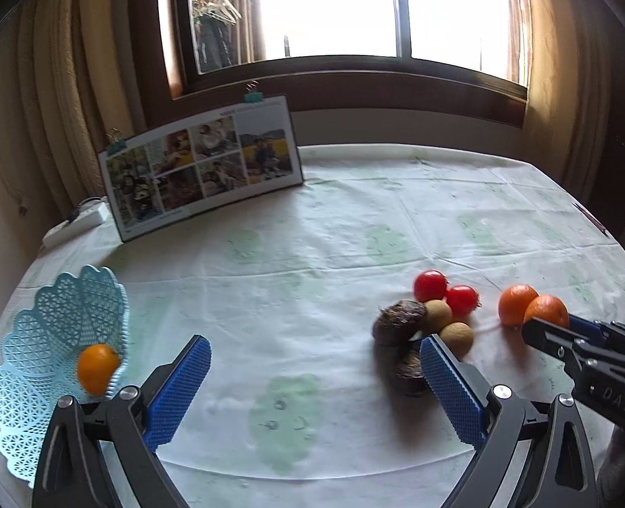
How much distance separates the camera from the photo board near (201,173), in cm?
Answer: ~33.5 centimetres
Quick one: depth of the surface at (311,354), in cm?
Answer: ~17.8 centimetres
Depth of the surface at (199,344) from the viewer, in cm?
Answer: ~10.0 centimetres
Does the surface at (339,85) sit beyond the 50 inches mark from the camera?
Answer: No
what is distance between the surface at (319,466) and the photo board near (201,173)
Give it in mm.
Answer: ~361 millimetres
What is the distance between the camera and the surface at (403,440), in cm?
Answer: ~12.3 centimetres
